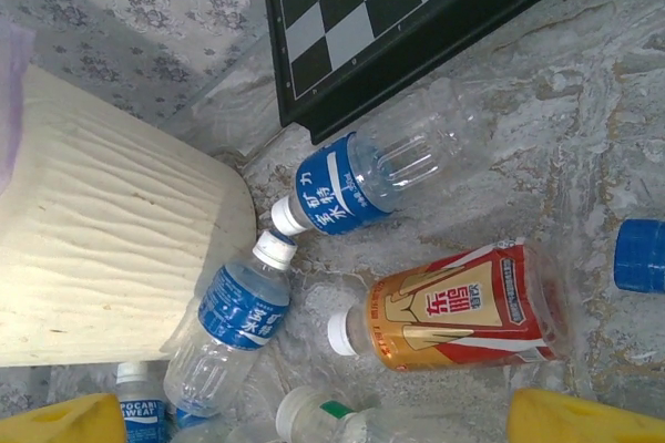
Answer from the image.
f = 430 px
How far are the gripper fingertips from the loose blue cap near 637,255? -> roughly 16.5 centimeters
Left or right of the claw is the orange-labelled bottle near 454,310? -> right
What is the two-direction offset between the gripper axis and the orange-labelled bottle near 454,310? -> right 6.9 centimeters, then down 4.5 centimeters
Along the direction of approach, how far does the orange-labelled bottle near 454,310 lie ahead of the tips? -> roughly 10.9 centimeters
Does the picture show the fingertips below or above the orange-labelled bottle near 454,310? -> below
